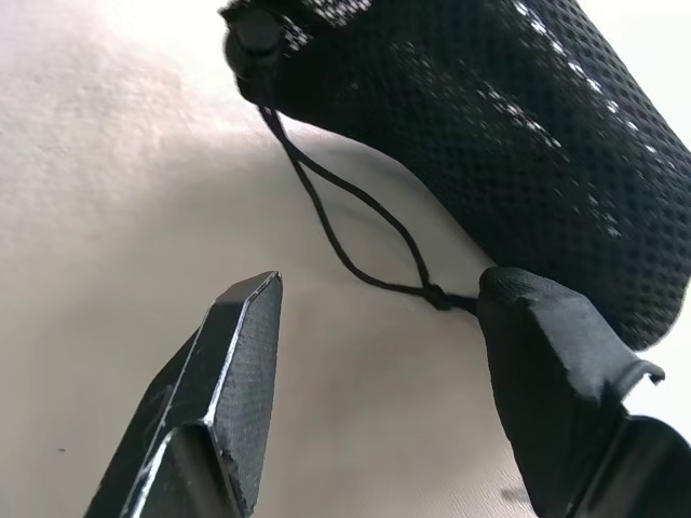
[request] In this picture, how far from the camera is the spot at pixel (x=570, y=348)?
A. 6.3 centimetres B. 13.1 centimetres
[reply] A
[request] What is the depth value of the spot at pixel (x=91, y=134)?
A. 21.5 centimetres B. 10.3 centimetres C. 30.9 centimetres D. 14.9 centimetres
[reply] D
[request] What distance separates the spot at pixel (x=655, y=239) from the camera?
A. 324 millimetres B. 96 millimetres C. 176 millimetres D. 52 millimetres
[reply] B
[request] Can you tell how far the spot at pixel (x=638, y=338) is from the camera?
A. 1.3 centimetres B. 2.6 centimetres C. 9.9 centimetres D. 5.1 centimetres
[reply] C
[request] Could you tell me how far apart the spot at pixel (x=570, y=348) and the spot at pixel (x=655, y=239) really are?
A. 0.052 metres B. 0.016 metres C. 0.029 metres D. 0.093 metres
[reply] A
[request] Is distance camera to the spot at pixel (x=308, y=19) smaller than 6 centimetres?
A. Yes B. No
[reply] B
